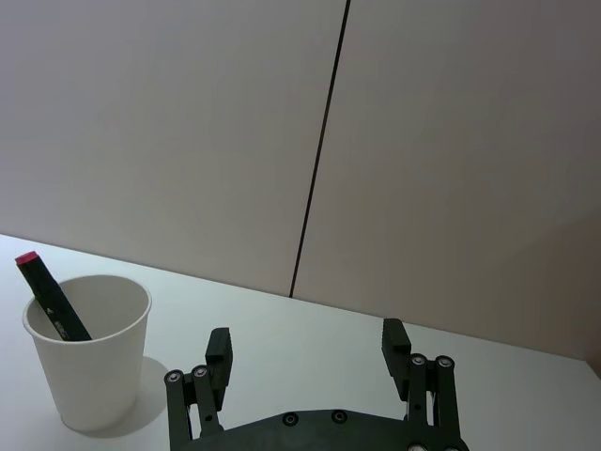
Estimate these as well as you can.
Please tell me the depth of the cup near (89,359) as seen from the camera. Measure in mm.
=> 268
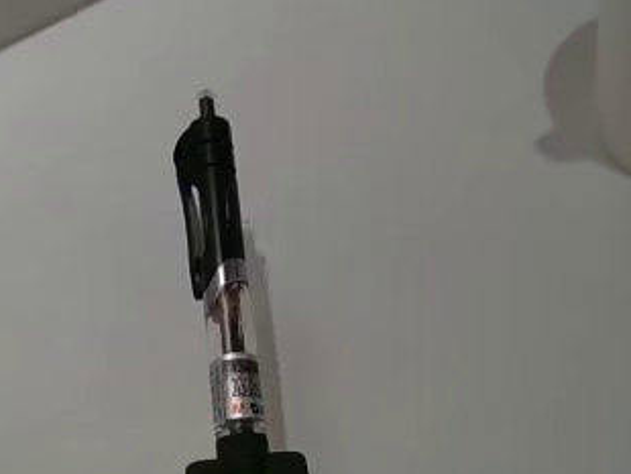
Please tell me the depth of point (621,397) as seen from the camera. Measure in mm.
=> 216
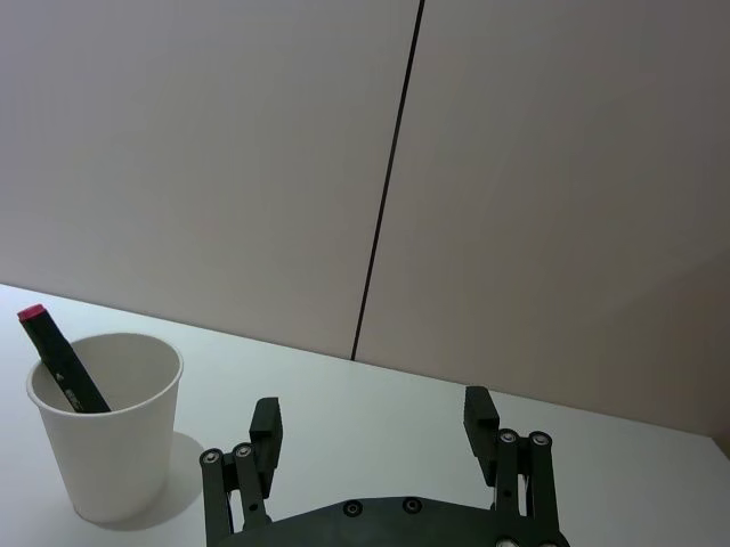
Please tell me the depth of the cup near (108,450) as seen from the camera. Measure in mm.
=> 276
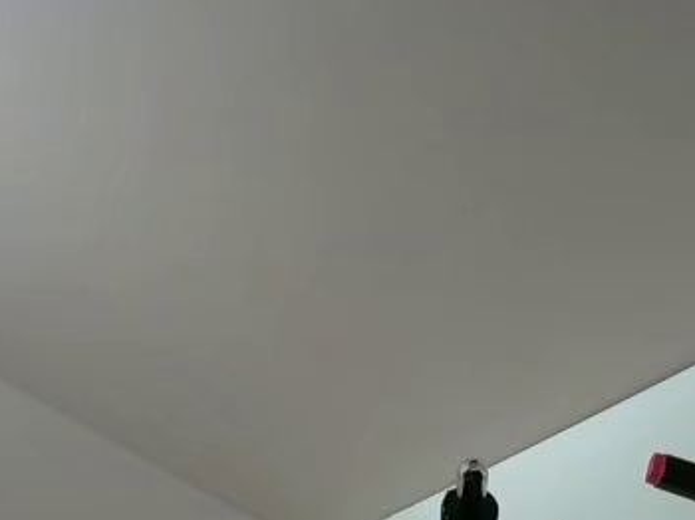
Please tell me the depth of point (340,310) as seen from the camera. Measure in mm.
=> 664
